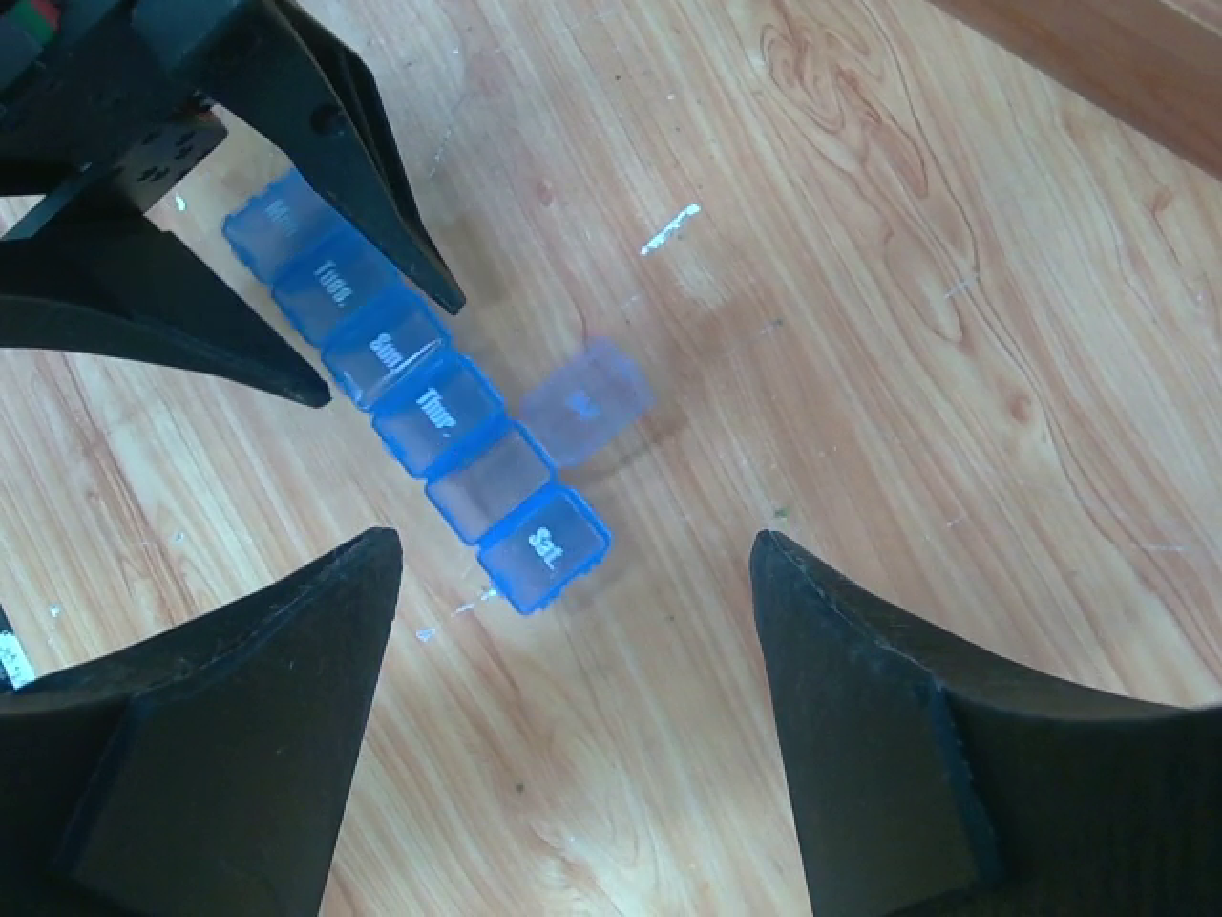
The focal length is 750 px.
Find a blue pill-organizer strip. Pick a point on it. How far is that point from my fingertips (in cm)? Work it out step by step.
Where the fingertips would meet: at (573, 551), depth: about 14.9 cm
Blue pill-organizer strip: at (443, 421), depth: about 24.7 cm
Ahead = object depth - fingertip depth = 24.7 - 14.9 = 9.8 cm
Right of the fingertips: about -4.7 cm
Down from the fingertips: about -3.0 cm
Straight-line distance = sqrt(ahead^2 + right^2 + down^2) = sqrt(9.8^2 + (-4.7)^2 + (-3.0)^2) = 11.3 cm
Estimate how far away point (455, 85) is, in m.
0.272
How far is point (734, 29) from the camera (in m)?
0.263
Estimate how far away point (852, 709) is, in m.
0.091
